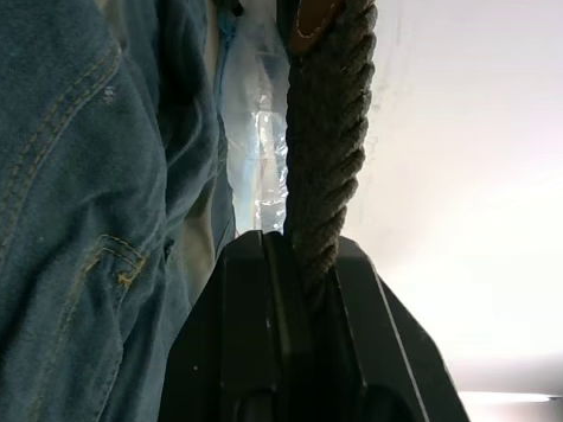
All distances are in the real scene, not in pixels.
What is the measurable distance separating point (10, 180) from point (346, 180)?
0.119m

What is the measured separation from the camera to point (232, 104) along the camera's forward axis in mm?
563

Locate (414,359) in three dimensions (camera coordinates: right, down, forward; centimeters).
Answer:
(1.7, 2.0, 6.1)

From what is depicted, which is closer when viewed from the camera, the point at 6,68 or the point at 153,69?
the point at 6,68

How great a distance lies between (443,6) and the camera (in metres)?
0.685

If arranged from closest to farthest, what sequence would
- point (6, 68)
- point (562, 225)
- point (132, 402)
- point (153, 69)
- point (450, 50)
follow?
point (6, 68) → point (132, 402) → point (153, 69) → point (450, 50) → point (562, 225)

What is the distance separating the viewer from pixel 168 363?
0.062 metres

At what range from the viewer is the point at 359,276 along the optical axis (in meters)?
0.071

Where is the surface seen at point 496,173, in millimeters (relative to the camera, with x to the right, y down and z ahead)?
(419, -73, 927)

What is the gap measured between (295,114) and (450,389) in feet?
0.153

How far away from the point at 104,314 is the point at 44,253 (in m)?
0.046

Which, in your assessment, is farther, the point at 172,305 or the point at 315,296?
the point at 172,305

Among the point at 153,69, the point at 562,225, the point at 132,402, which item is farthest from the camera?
the point at 562,225

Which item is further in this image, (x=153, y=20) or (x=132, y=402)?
(x=153, y=20)

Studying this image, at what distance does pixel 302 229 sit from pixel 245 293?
0.045 ft

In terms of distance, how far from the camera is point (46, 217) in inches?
6.54

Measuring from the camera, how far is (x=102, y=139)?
18.7cm

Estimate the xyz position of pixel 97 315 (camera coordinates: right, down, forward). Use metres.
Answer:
(-0.078, 0.045, 0.194)

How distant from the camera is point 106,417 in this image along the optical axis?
0.653 feet

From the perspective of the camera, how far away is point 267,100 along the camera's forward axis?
567mm

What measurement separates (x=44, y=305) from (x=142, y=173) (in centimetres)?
7.9

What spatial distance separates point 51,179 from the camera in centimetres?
16.5
